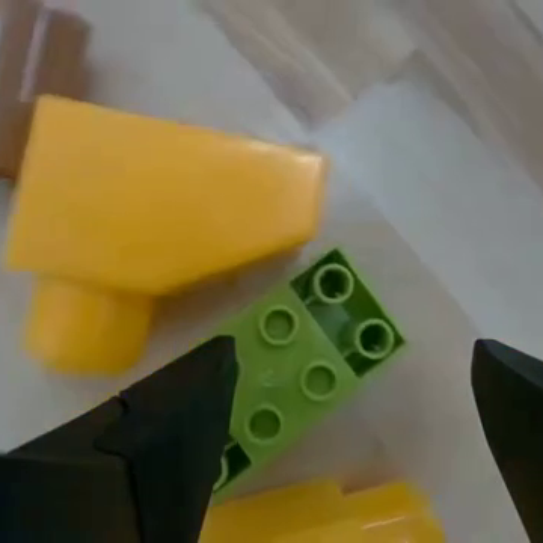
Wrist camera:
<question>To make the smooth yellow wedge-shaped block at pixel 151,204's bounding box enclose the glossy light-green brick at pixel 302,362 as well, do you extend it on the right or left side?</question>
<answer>Right.</answer>
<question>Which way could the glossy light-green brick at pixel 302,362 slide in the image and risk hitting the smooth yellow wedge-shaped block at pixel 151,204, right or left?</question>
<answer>Left.</answer>
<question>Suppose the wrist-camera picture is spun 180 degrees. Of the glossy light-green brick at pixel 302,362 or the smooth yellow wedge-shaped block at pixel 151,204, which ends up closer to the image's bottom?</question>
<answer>The smooth yellow wedge-shaped block.</answer>
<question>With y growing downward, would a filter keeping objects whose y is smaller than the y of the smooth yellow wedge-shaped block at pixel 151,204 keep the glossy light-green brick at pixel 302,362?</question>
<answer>No.</answer>
